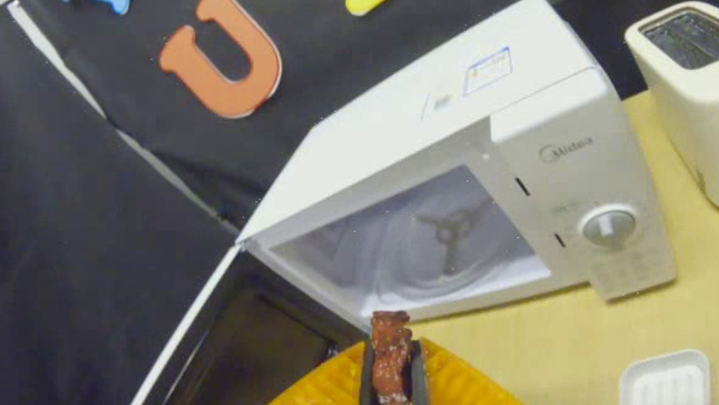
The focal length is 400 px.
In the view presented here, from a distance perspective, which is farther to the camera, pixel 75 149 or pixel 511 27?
pixel 75 149

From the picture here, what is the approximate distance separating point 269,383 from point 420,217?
34.4cm

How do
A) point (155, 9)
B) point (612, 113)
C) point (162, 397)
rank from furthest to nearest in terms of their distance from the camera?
point (155, 9), point (162, 397), point (612, 113)

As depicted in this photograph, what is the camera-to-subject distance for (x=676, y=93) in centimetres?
26.8

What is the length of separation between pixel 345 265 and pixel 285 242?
11.1 centimetres

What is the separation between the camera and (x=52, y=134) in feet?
2.517

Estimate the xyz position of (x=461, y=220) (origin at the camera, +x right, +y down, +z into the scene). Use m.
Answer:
(0.139, 0.028, 0.525)

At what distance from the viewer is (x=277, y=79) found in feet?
2.557

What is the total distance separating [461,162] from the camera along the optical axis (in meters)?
0.278

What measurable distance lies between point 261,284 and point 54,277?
810mm

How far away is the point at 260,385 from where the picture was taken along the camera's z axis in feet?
1.301

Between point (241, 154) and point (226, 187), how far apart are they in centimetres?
14.5

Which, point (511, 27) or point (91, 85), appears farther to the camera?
point (91, 85)

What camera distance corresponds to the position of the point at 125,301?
2.787ft

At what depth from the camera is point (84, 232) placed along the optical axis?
0.792 m

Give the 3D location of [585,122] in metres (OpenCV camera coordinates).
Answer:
(0.132, -0.053, 0.198)

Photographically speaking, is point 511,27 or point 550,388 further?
point 511,27

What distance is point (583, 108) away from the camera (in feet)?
0.636

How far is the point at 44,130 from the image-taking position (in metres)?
0.754

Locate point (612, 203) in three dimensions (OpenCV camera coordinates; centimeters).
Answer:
(17.3, 0.2, 23.0)

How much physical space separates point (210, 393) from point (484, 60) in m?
0.478

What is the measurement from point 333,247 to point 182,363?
25.4 centimetres

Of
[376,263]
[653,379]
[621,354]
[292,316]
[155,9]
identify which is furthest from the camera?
[155,9]
